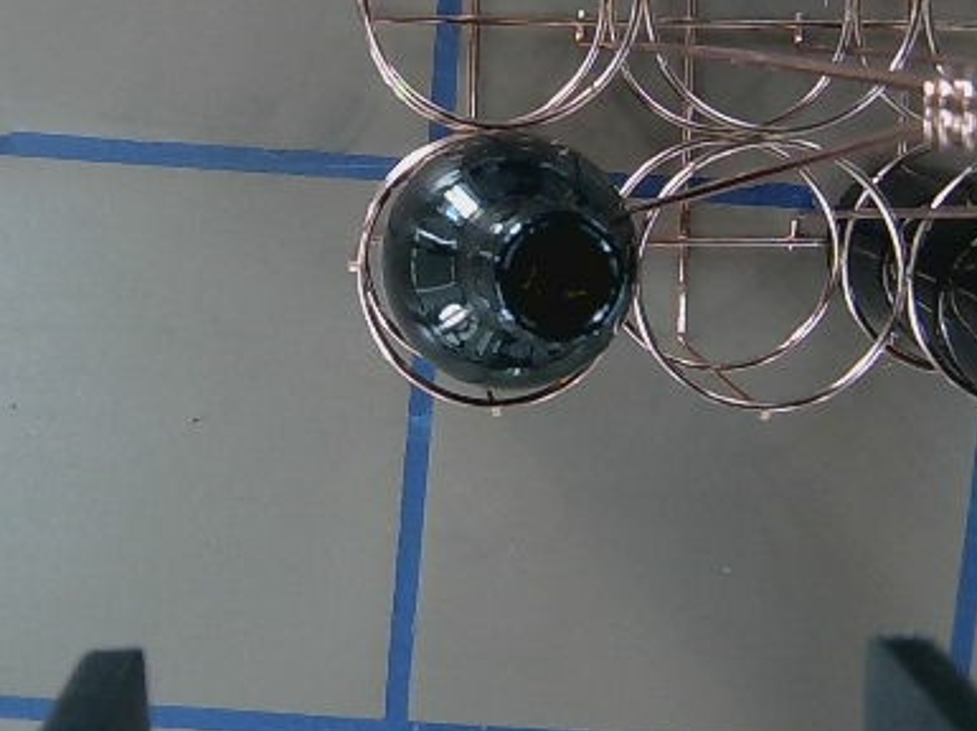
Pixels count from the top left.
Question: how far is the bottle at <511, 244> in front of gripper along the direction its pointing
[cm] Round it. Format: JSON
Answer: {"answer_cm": 7}

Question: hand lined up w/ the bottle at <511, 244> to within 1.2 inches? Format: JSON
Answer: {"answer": false}

